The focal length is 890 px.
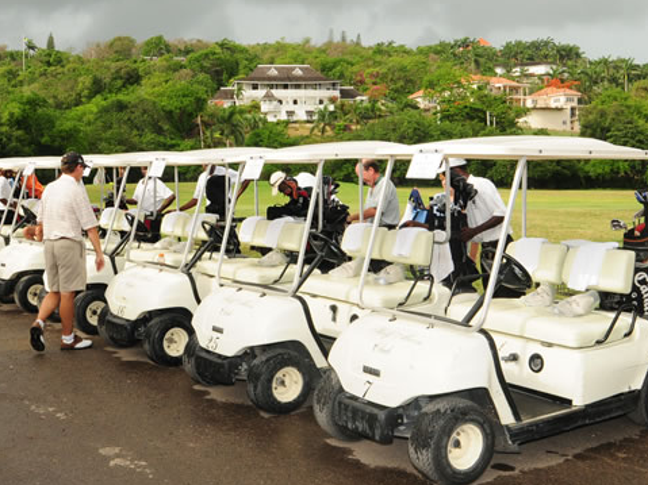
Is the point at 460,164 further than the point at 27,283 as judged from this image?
No

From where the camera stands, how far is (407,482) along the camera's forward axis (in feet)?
17.1

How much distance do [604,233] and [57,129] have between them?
59.1 m

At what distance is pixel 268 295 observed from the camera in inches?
278

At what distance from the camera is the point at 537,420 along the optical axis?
17.9 ft

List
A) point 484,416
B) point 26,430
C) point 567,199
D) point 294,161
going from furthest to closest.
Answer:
point 567,199
point 294,161
point 26,430
point 484,416

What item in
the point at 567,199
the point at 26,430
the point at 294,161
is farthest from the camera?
the point at 567,199

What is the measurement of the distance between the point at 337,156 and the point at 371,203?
1.81m

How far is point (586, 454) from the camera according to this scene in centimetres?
574

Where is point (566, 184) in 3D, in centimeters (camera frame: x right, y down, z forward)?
(1570, -376, 5875)

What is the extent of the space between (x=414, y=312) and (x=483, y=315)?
65 cm

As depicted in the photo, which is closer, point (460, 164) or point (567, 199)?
point (460, 164)

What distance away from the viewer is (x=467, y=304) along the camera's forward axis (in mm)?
6321

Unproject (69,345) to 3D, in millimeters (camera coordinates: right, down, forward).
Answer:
(-2520, 1018, 8739)

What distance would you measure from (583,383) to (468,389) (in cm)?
81

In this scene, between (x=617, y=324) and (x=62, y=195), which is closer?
(x=617, y=324)

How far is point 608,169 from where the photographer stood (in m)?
57.8

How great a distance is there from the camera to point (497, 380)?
5345 millimetres

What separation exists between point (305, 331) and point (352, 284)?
0.66 meters

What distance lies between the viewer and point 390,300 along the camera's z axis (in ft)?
22.4

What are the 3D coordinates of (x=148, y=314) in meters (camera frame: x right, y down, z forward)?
(-1.61, 0.66, 8.11)

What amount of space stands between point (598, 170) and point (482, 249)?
172ft

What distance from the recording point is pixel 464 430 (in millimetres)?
5134
